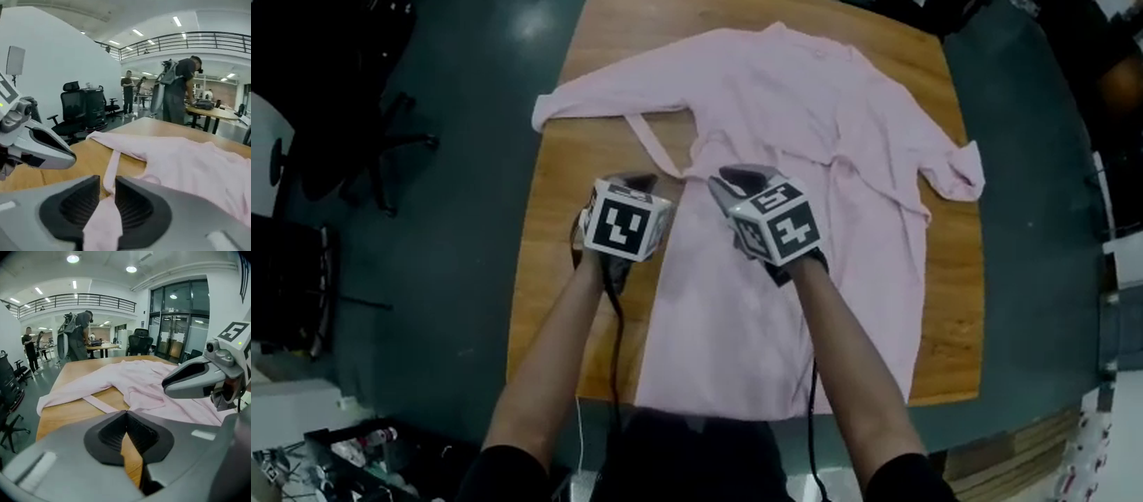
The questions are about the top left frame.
between pixel [122, 136] and pixel [55, 50] which is further from camera
Reply in plain English. Pixel [55, 50] lies farther out.
What's the depth to pixel [93, 61]? Reply in plain English. Its depth is about 2.68 metres.
distance from camera to pixel [29, 122]? Reply in plain English. It's roughly 0.12 metres from the lens.
Tell me the distance from the camera to pixel [136, 45]. Reply in plain English. About 4.81 metres from the camera.
